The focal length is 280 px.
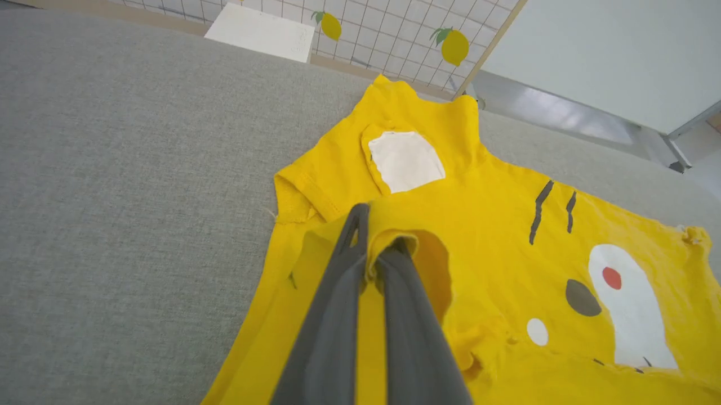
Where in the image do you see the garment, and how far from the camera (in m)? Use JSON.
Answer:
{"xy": [507, 235], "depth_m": 0.223}

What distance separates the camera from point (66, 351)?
0.12 m

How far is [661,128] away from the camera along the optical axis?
4.078 feet

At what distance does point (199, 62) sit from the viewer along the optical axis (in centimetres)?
24.6

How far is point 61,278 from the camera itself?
132 mm

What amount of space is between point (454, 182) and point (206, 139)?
198 millimetres

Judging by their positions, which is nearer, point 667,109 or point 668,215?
point 668,215

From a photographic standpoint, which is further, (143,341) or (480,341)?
(480,341)

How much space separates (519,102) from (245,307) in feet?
4.32

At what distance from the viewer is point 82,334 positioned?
0.12 meters

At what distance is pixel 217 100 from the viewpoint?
8.70 inches

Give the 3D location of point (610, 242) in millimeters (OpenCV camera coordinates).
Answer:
(240, 48, 256)

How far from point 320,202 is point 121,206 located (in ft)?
0.38

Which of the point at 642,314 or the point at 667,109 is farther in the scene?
the point at 667,109

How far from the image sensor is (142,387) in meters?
0.12

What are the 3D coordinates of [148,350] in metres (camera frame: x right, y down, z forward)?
(-0.102, 0.076, 0.127)

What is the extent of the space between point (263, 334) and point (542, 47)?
1206mm

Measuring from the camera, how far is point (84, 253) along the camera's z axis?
0.459ft
